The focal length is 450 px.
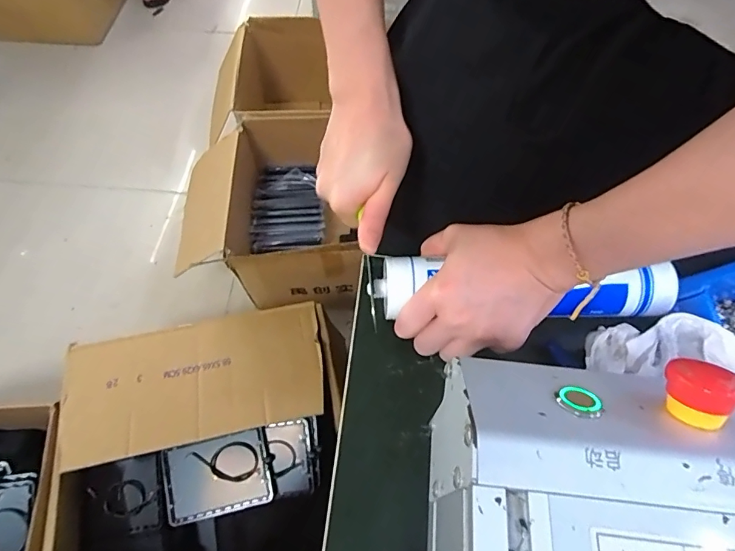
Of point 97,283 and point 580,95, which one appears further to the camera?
point 97,283

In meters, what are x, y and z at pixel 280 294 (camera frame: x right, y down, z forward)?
(-0.213, 0.045, 1.100)

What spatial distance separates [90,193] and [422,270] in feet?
5.195

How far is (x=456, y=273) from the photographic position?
304 mm

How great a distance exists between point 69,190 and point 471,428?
1.741 meters

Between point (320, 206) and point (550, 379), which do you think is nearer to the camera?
point (550, 379)

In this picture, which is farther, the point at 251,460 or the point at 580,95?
the point at 251,460

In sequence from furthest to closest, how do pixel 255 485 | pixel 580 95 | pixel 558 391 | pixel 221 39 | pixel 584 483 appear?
pixel 221 39, pixel 255 485, pixel 580 95, pixel 558 391, pixel 584 483

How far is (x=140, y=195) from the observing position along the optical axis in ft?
5.163

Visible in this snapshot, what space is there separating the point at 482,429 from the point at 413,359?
17.1 cm

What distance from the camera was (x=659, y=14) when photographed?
0.726 feet

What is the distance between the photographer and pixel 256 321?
34.20 inches

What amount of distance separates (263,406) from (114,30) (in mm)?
1923

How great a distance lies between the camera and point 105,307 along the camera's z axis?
4.194 feet

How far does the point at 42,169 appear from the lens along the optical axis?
5.075 ft

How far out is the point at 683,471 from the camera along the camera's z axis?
0.171 meters

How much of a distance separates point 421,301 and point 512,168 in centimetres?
10.8

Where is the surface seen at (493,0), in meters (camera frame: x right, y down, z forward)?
(0.077, -0.169, 0.277)

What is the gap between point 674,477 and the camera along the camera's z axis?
6.71 inches

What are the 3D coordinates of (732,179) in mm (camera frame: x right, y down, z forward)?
(152, -40, 187)

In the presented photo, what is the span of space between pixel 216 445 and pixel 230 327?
214 mm

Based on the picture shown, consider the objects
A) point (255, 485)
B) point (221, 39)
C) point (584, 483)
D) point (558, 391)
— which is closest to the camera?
point (584, 483)

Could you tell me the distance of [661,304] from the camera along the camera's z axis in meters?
0.342
